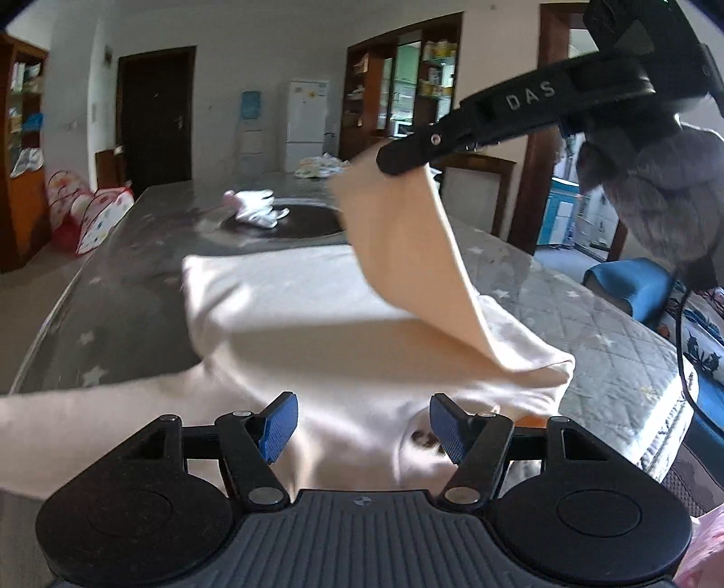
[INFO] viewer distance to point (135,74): 259 cm
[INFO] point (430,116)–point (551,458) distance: 350 cm
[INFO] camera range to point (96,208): 205 cm
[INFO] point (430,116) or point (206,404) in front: point (206,404)
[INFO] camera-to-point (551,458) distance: 7 cm
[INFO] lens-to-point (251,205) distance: 55 cm
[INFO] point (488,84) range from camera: 197 cm
